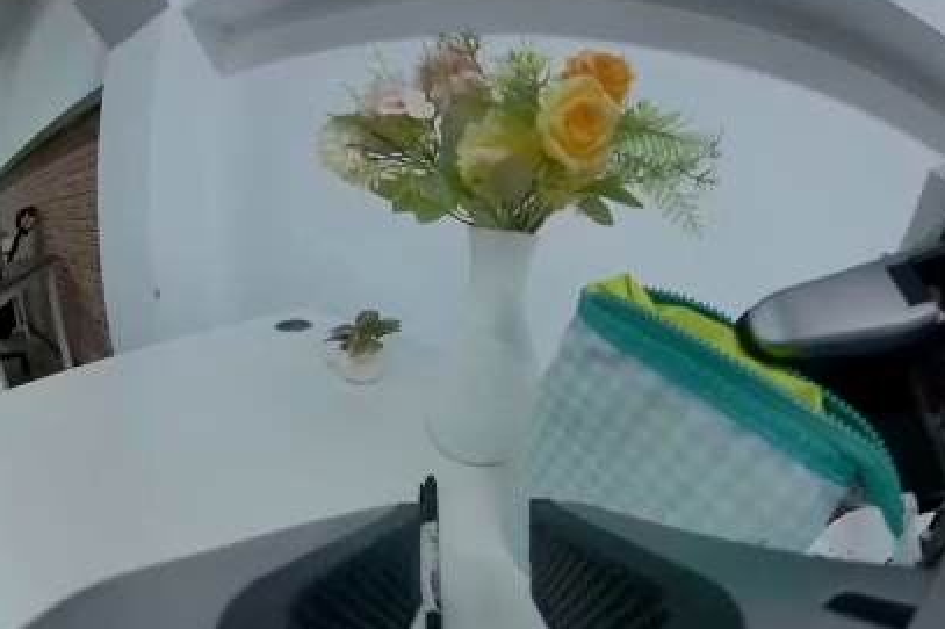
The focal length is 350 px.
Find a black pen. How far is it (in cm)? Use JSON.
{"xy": [426, 488], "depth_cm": 25.9}
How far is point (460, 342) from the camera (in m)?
0.27
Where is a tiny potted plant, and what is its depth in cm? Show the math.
Location: (361, 340)
Endpoints: (345, 380), (372, 311)
Size in the image = sqrt((372 - 345)^2 + (380 - 311)^2) = 74 px
Real size: about 9.0 cm
Depth = focal length * real size / size in the image = 350 * 9.0 / 74 = 42.6 cm
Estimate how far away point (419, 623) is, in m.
0.16
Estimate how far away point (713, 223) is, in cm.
52.0
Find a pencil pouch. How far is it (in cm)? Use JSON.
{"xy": [658, 423], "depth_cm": 11.5}
